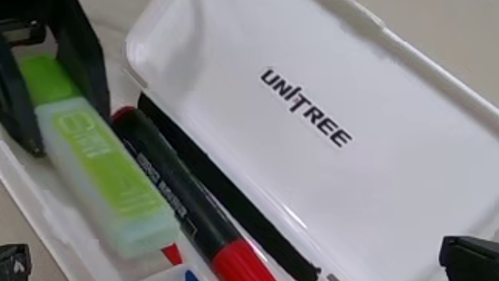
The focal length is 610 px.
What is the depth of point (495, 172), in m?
0.246
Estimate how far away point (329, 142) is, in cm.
28.5
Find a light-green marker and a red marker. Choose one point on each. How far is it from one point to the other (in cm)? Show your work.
Light-green marker: at (133, 218), depth ~ 24.2 cm
Red marker: at (234, 260), depth ~ 26.4 cm
Offset in the image plane ~ 4.5 cm
Depth offset = 26.4 - 24.2 = 2.2 cm
Total distance = sqrt(offset in the image plane**2 + depth offset**2) = sqrt(4.5**2 + 2.2**2) = 5.0 cm
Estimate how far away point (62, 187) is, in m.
0.273
